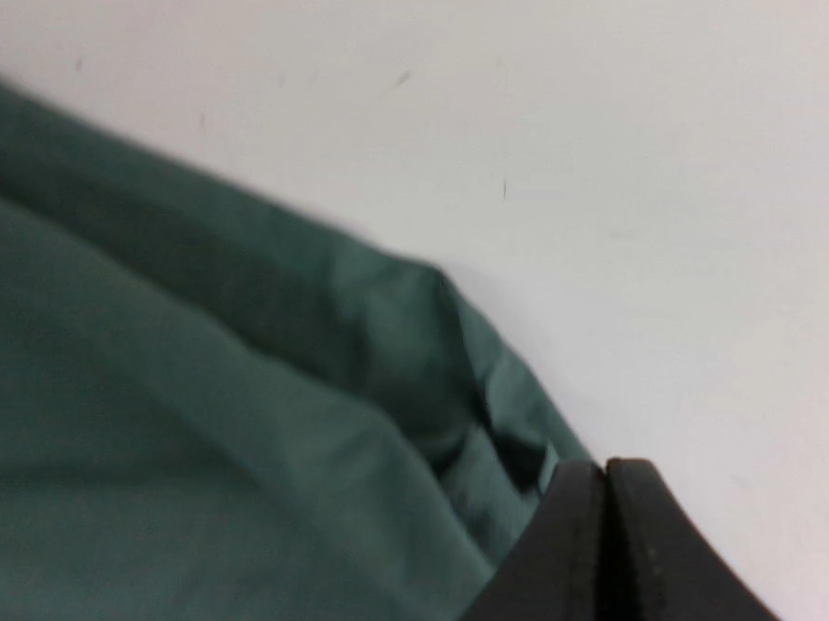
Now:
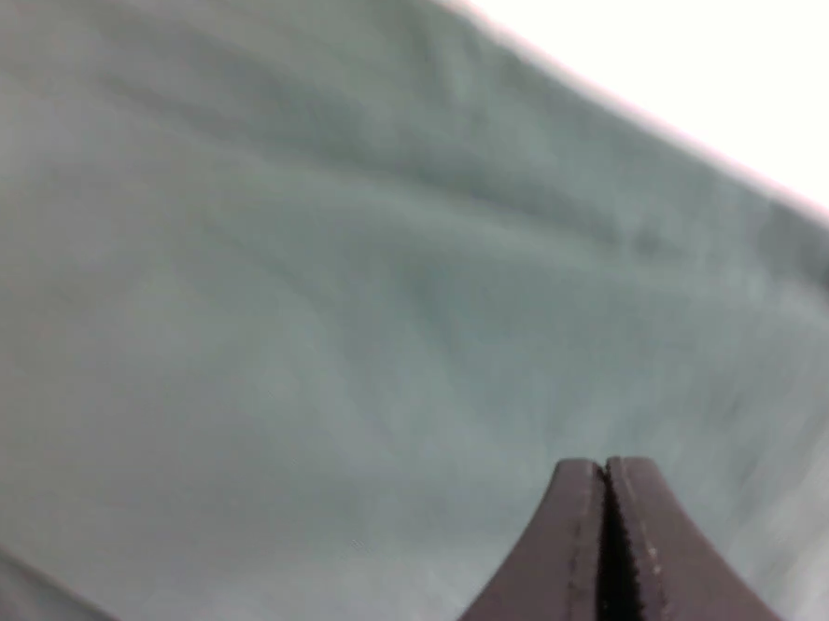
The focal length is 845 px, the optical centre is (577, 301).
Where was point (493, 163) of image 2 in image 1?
out of view
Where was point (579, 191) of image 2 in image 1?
out of view
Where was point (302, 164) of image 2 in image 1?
out of view
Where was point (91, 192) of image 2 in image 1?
out of view
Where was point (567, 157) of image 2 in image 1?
out of view
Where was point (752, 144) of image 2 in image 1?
out of view
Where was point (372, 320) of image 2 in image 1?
out of view
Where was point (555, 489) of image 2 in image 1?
on the gripper
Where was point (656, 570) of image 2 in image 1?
on the gripper
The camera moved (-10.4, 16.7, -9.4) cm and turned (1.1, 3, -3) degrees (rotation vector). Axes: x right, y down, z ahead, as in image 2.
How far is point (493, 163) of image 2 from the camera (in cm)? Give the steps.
Same point in image 1: out of view, so can't triangulate
Estimated depth ~ 28.0 cm
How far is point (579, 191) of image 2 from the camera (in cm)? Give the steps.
Same point in image 1: out of view, so can't triangulate
Estimated depth ~ 27.8 cm
